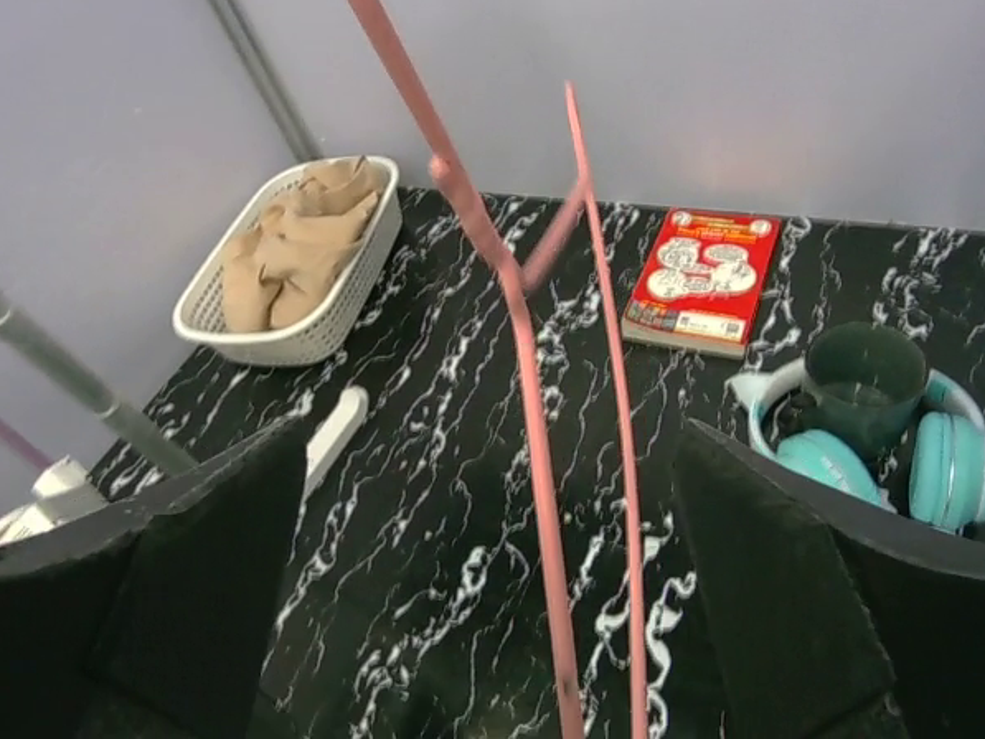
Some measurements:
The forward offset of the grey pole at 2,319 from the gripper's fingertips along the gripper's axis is 0.190 m.
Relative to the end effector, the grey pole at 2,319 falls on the left.
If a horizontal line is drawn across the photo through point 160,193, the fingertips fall below it.
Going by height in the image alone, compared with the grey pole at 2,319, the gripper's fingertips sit lower.
